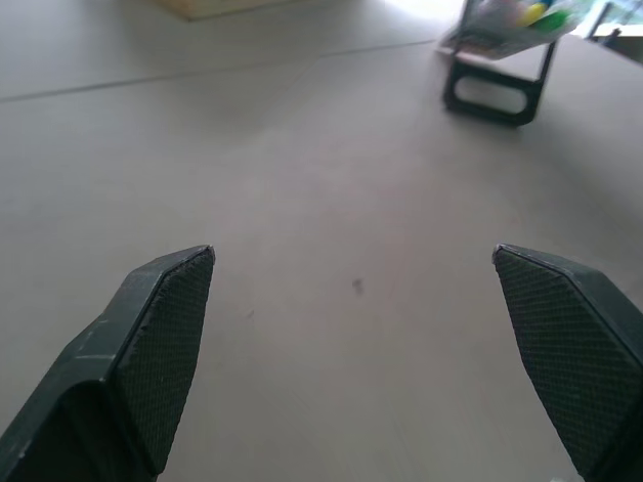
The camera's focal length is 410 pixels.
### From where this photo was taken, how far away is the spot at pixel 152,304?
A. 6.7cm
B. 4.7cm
A

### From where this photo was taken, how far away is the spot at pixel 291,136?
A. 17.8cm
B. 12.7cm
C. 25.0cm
C

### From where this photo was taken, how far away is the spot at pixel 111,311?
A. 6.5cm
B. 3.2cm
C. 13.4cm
A

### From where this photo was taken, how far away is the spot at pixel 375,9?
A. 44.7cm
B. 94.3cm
A

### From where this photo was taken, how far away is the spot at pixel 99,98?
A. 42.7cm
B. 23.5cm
B

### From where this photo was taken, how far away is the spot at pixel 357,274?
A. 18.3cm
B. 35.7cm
A

